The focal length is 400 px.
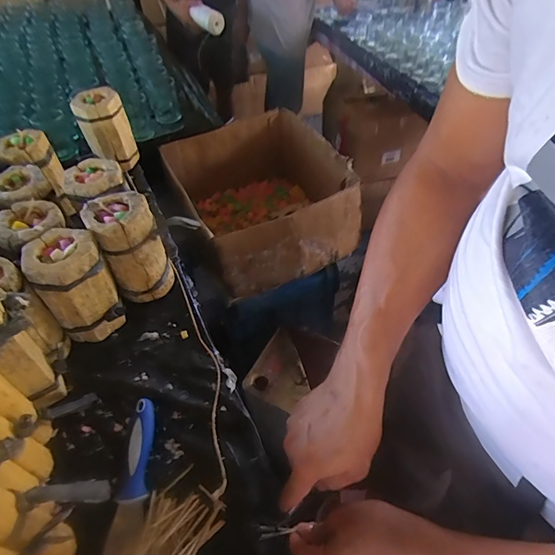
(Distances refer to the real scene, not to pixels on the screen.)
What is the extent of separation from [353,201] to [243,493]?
2.104 feet

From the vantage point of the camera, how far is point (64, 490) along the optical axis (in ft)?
1.27

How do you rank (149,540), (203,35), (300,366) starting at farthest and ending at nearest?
(203,35) → (300,366) → (149,540)

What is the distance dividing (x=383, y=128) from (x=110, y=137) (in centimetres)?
104.9

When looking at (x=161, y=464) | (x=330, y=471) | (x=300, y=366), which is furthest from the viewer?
(x=300, y=366)

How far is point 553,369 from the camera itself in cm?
22.5

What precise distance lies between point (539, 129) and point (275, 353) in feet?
3.01

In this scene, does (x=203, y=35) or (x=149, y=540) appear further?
(x=203, y=35)

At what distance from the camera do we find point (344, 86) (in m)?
1.81

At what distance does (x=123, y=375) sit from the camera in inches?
22.53

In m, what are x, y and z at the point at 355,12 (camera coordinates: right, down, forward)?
(0.305, -1.029, 1.559)

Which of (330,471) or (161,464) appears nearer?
(330,471)

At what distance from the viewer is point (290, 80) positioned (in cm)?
172.1

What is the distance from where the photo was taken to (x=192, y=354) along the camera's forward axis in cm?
59.4

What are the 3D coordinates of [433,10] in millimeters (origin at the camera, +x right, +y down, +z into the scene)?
(566, -967, 1451)

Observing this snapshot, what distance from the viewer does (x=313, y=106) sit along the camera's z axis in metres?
2.43

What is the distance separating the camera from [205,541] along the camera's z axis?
432 mm

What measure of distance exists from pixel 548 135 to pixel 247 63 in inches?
80.56

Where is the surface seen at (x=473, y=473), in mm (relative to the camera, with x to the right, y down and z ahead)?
(352, 353, 721)

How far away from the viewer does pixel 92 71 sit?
1060mm

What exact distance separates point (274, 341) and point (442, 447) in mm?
487

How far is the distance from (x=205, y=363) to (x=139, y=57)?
90.0 centimetres
